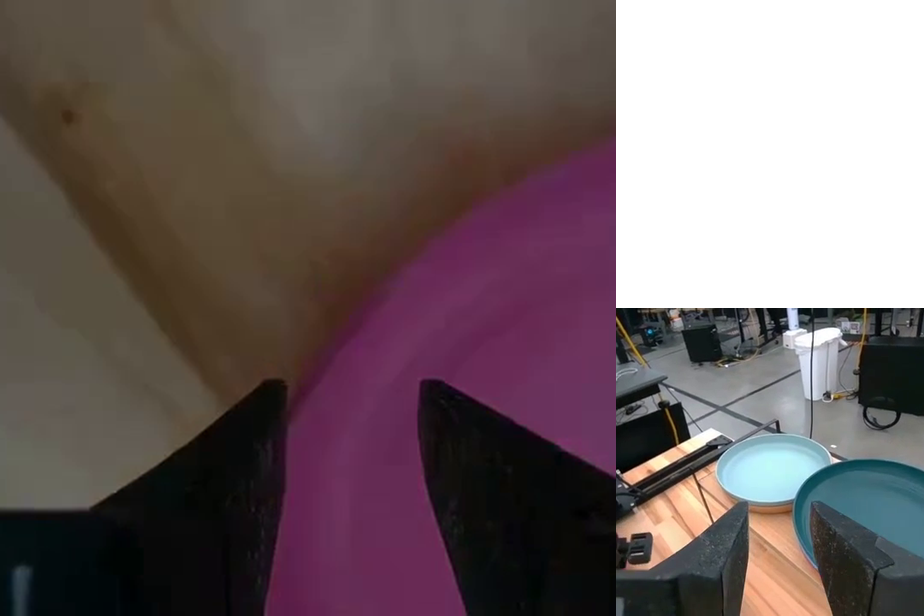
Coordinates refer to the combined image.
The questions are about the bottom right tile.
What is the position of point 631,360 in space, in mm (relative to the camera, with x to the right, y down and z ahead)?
(-710, -518, 1374)

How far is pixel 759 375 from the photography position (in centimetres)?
404.4

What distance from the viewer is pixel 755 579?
489 millimetres

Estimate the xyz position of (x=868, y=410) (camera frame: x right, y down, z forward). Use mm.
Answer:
(929, -493, 2683)

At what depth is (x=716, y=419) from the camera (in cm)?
302.9

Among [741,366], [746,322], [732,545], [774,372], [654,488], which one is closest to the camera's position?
[732,545]

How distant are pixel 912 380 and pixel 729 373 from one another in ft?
9.054

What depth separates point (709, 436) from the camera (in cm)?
91.3

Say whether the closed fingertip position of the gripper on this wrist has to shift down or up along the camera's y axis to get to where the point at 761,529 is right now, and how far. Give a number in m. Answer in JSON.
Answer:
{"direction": "down", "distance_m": 0.075}

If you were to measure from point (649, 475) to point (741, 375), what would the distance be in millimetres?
3667

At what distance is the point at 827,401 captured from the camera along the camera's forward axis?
3.042 m

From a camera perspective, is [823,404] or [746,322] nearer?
[823,404]

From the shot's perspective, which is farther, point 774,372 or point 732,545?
point 774,372

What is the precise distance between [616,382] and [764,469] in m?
0.948

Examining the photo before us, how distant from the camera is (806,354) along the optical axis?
9.135 feet

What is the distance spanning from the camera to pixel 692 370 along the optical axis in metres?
4.737

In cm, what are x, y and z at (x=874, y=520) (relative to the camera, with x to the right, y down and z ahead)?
(12.5, 7.1, 34.0)

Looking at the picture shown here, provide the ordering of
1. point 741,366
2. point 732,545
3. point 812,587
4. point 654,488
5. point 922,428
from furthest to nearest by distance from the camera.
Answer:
point 741,366 → point 922,428 → point 654,488 → point 812,587 → point 732,545

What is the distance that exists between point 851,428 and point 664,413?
1630mm

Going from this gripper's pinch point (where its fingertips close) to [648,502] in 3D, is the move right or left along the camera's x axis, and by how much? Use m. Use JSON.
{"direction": "left", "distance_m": 0.317}

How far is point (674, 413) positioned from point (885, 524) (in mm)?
1448

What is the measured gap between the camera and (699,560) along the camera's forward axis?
0.198ft

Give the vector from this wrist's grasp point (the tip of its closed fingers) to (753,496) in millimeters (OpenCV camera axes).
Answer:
(-31, 34, 319)

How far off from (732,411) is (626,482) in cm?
247.6

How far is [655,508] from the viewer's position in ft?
2.216

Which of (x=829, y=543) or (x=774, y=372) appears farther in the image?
(x=774, y=372)

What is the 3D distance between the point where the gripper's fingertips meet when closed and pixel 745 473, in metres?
0.371
